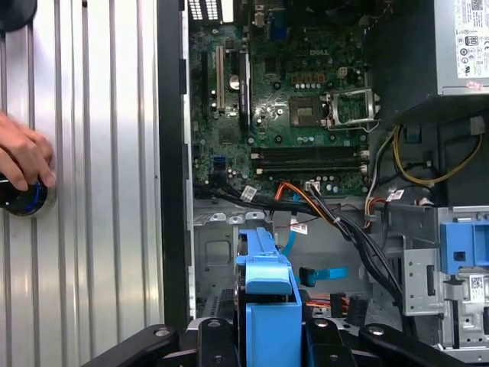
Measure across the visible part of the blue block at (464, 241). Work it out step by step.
Actual size ≈ 3.9 cm
Endpoints: (464, 223), (465, 267)
Size in pixels = √((465 − 464)² + (267 − 223)²) = 44 px
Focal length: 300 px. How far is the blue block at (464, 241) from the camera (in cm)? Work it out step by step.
Depth = focal length × actual size / size in pixels = 300 × 3.9 / 44 = 26.6 cm
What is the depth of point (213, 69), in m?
0.417
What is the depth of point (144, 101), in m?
0.440
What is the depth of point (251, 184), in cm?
41.5
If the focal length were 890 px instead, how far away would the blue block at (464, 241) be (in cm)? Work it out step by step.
Depth = focal length × actual size / size in pixels = 890 × 3.9 / 44 = 78.9 cm
